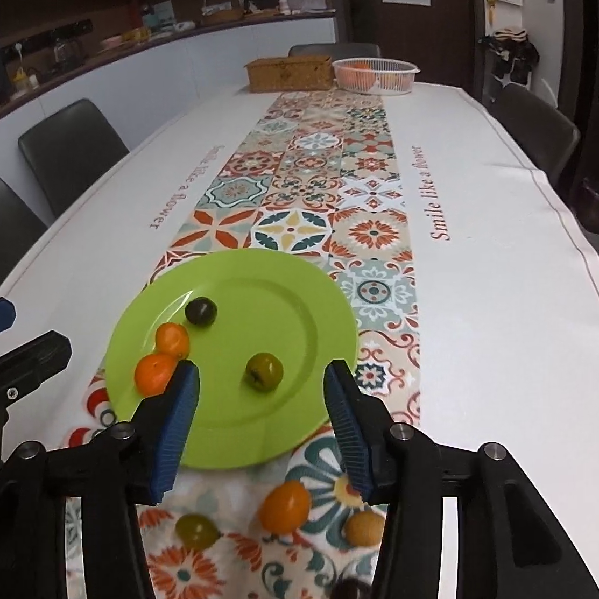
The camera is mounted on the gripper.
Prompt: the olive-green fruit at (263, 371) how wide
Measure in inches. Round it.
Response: I'd estimate 1 inch.

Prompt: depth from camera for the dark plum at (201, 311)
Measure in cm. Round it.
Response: Maybe 29 centimeters.

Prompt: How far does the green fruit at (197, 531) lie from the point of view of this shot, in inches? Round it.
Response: Roughly 6 inches from the viewpoint.

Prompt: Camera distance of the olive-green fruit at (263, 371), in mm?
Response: Roughly 236 millimeters.

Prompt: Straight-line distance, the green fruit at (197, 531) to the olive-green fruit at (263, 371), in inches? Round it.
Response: That's roughly 5 inches.

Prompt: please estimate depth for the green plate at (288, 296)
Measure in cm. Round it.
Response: About 31 centimeters.

